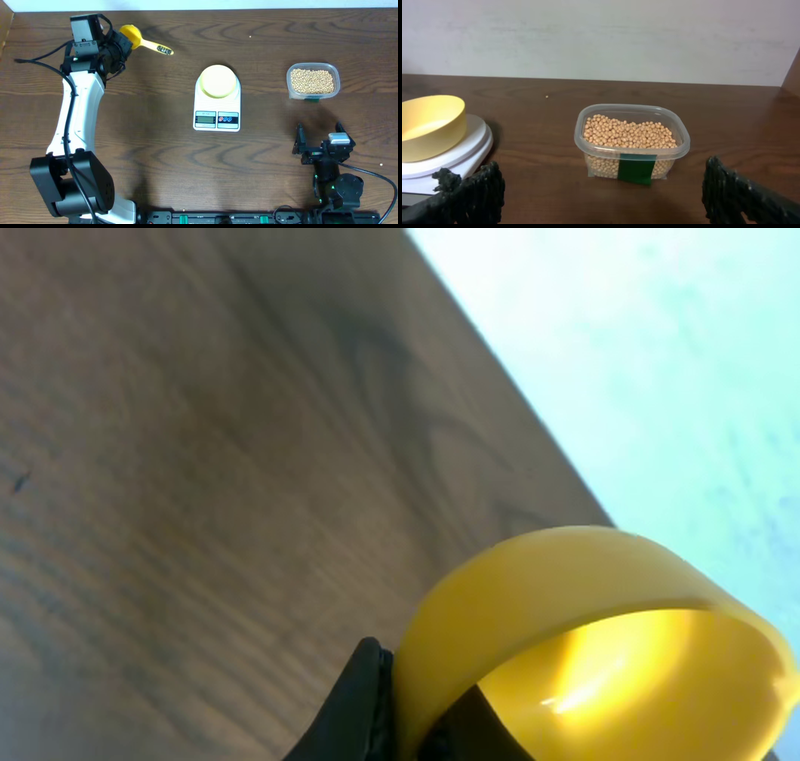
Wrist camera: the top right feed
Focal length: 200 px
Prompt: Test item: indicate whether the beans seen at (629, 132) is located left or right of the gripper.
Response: right

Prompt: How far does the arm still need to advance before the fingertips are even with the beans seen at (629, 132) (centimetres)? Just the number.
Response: 19.8

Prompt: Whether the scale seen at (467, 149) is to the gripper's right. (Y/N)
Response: N

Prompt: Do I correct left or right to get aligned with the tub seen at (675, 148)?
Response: right

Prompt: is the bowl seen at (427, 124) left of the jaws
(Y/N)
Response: Y

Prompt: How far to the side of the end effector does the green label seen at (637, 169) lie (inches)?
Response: right: 2.0

